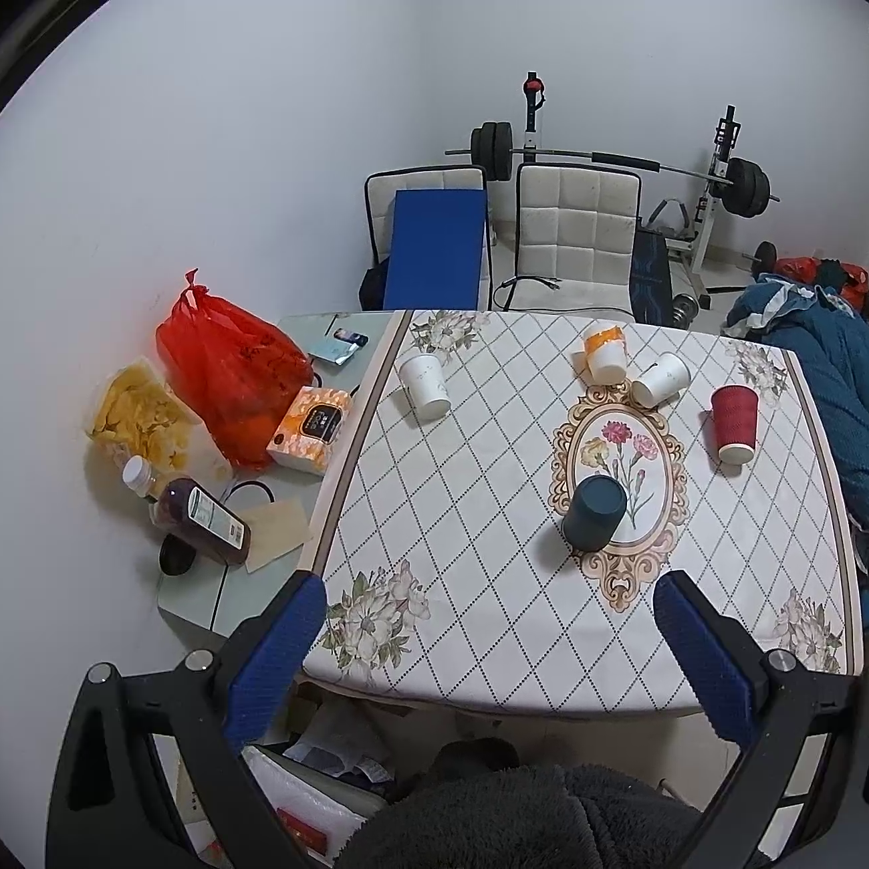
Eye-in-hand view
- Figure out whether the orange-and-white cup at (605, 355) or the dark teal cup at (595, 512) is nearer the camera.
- the dark teal cup
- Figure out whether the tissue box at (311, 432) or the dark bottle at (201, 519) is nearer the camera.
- the dark bottle
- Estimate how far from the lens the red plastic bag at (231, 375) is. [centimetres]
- 54.7 centimetres
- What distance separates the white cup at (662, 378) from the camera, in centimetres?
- 61.3 centimetres
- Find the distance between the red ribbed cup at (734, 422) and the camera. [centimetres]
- 55.6 centimetres
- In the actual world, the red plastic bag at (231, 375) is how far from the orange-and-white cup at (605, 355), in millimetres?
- 602 millimetres
